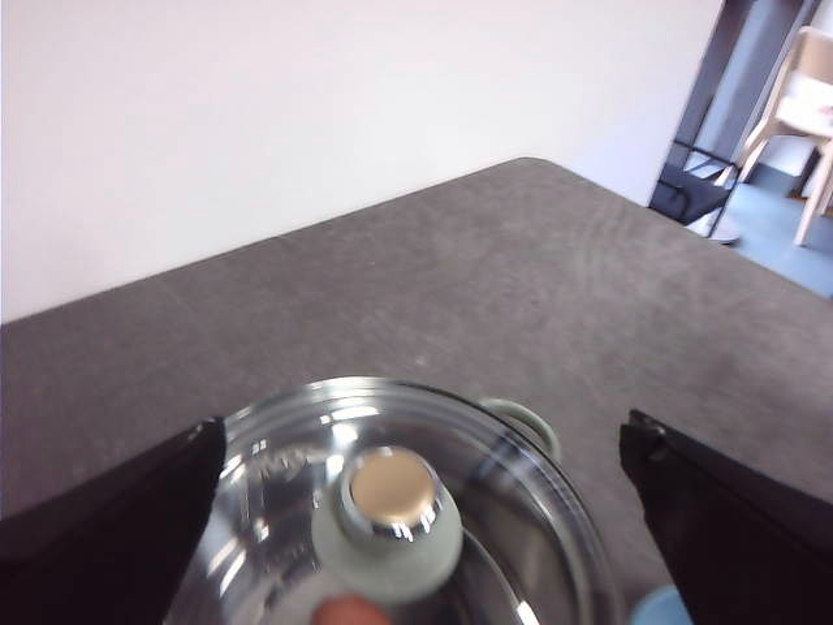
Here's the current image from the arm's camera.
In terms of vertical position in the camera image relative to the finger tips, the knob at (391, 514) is further down.
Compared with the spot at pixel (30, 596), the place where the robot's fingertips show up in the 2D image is higher.
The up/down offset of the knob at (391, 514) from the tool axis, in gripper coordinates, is 11 cm down.
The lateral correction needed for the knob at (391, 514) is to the left.
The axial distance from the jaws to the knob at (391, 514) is 10 cm.
